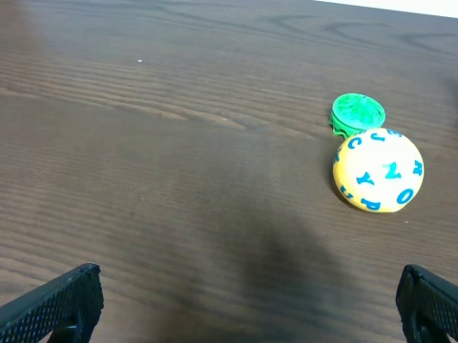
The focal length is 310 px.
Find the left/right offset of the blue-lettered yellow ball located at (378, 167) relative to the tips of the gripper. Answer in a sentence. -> My estimate is 93 millimetres to the right.
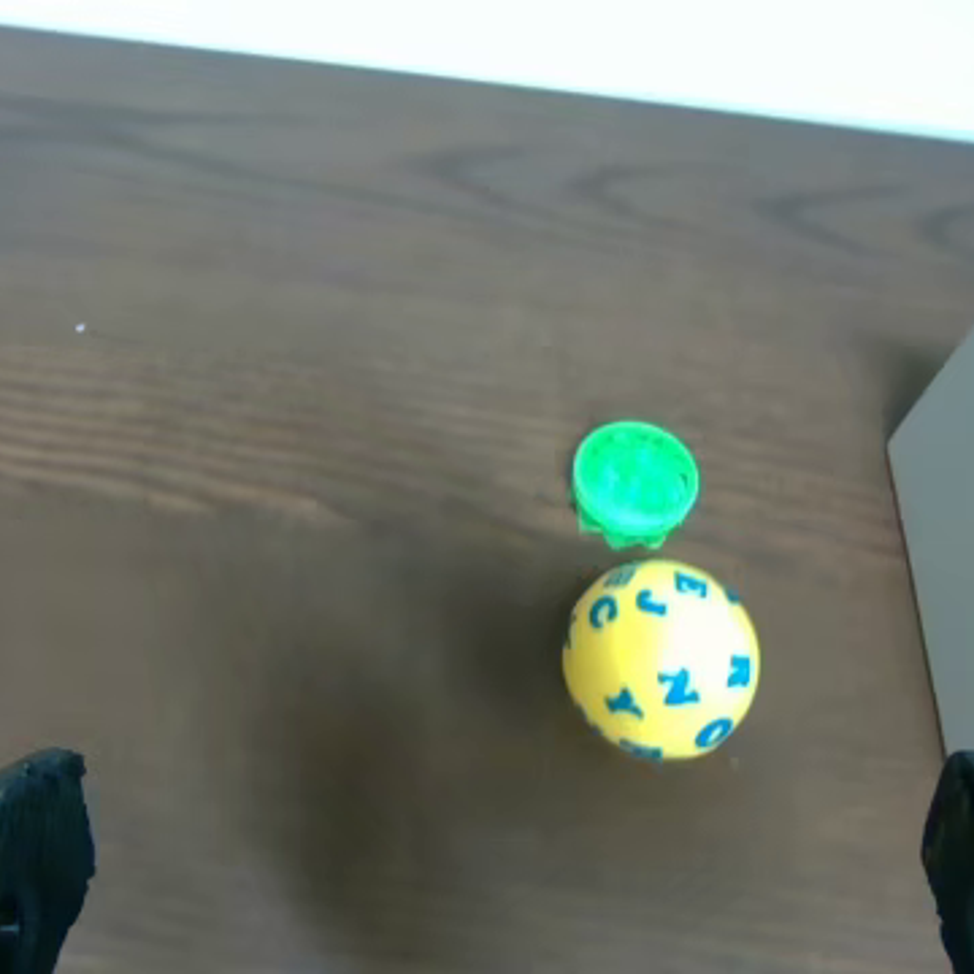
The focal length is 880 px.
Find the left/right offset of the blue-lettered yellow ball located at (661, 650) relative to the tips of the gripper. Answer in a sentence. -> My estimate is 52 millimetres to the right.
